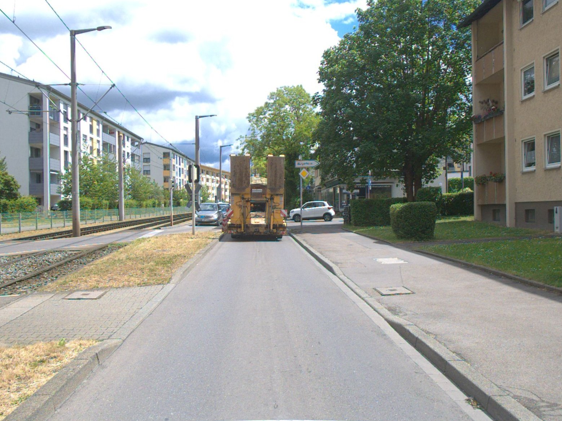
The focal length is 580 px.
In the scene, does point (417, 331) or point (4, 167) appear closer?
point (417, 331)

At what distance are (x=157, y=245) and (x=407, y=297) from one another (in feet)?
40.2

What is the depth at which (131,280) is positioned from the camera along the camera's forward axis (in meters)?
11.0

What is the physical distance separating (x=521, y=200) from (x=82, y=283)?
755 inches

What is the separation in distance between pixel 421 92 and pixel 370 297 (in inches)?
1026

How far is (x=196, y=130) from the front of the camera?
5639 cm

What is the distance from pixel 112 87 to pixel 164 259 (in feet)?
49.5

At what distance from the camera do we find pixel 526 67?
23.5 m

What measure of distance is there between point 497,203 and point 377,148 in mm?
6583

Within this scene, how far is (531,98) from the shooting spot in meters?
22.9

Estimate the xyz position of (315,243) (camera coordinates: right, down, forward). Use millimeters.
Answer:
(1246, 1139, 21052)

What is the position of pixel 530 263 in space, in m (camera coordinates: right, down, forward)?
(4.91, 0.99, 11.60)

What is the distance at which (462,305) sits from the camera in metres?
8.33

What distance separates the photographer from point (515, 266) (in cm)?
1107

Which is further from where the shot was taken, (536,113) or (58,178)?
(58,178)

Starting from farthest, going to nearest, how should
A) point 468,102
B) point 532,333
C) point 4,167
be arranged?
point 4,167 > point 468,102 > point 532,333

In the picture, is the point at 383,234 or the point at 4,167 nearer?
the point at 383,234

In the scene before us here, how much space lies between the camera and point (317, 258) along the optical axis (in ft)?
54.6

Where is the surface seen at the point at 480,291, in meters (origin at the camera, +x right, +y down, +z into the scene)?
(3.20, 1.24, 9.47)

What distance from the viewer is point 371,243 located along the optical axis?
19965mm

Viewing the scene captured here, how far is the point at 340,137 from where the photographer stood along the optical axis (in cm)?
3581

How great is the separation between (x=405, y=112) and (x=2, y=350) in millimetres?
27264

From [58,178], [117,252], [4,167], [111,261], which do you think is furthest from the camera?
[58,178]
